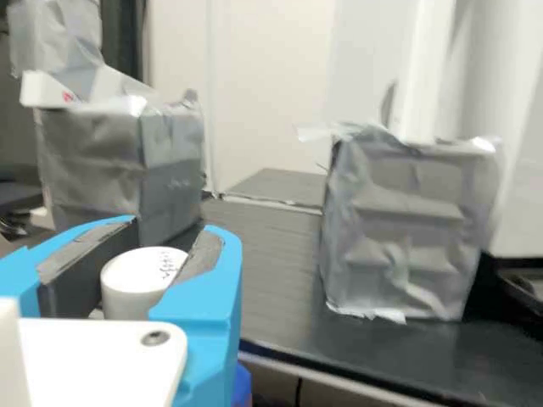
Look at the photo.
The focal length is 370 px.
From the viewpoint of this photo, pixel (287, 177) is 666 mm away.
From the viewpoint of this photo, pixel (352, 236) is 234 mm away.
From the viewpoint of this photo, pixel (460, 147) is 219 mm away.
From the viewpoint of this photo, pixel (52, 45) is 269 mm away.
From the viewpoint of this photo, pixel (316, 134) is 271 mm away.
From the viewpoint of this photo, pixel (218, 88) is 1133 mm away.
